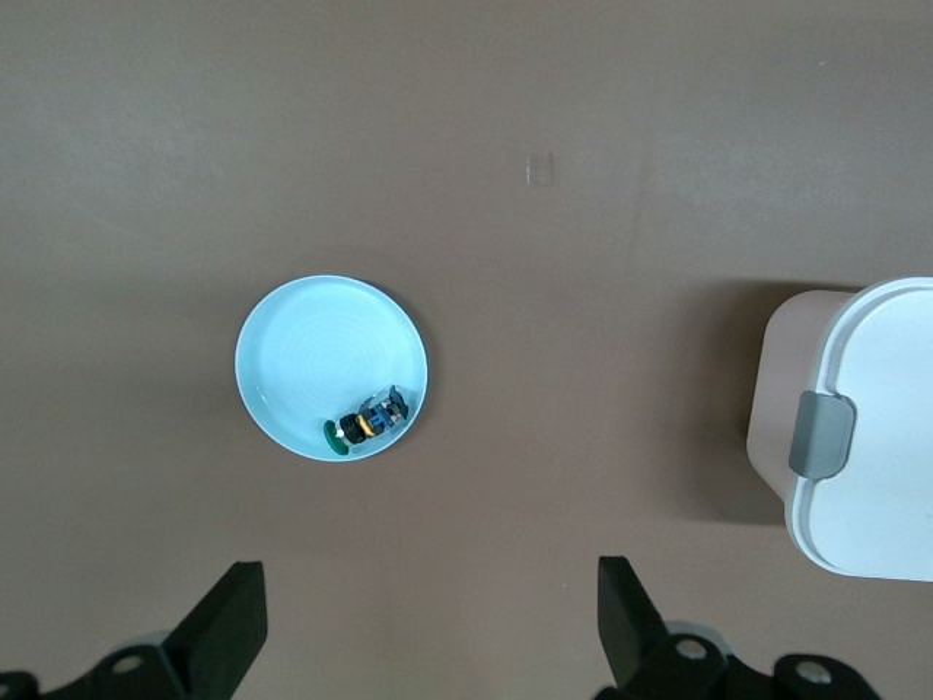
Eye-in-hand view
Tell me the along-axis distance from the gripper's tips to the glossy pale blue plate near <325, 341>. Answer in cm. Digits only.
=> 40.1
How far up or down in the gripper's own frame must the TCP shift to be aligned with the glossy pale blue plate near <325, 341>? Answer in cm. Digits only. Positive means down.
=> -4.1
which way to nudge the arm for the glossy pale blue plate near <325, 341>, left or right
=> left
